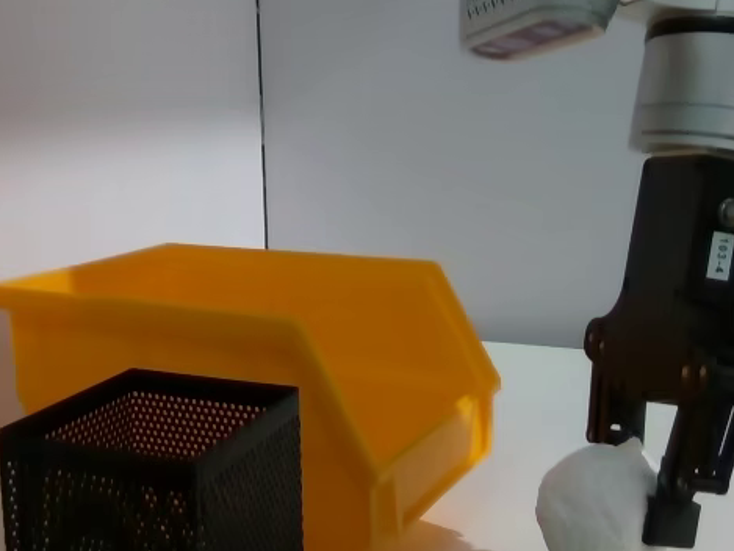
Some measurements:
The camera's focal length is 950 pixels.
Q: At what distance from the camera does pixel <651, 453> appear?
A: 55.1 centimeters
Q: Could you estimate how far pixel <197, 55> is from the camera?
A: 73.6 centimeters
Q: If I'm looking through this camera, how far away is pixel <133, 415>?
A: 35.3 centimeters
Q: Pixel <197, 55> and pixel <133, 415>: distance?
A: 44.6 centimeters
